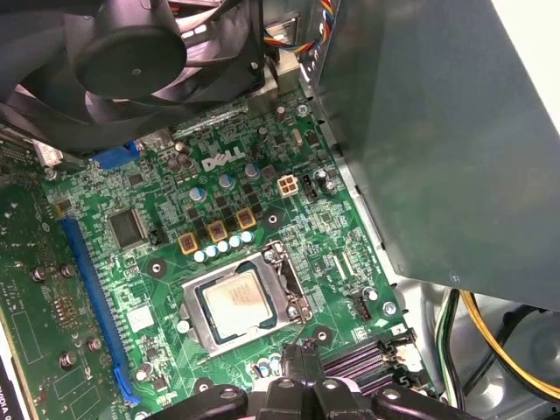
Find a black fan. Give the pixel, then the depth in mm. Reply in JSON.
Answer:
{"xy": [131, 52], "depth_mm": 108}

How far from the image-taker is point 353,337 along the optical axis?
0.21 metres

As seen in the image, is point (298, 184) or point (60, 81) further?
point (298, 184)

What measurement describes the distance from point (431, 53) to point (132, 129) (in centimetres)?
12.7

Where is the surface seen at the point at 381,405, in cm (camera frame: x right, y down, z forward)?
(2.8, 5.2, 9.4)

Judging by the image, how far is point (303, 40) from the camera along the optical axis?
0.18 metres

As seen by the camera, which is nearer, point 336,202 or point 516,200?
point 516,200

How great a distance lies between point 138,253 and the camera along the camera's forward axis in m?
0.21

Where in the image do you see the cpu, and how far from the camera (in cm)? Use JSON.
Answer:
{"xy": [235, 301], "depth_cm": 19.9}

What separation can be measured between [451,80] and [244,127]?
0.456 feet

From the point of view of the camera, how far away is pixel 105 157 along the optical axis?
0.649ft

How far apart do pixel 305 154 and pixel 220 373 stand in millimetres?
140

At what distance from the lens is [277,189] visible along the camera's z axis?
212mm

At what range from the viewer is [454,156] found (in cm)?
11.0

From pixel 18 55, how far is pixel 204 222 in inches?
4.91

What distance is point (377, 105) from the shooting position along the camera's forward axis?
0.15 metres

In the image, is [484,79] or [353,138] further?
[353,138]

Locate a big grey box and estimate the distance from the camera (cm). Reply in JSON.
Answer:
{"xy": [437, 130], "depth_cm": 11.4}

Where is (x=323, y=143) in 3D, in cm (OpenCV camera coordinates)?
(2.7, -4.5, 21.7)

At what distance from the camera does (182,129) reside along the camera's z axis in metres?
0.21
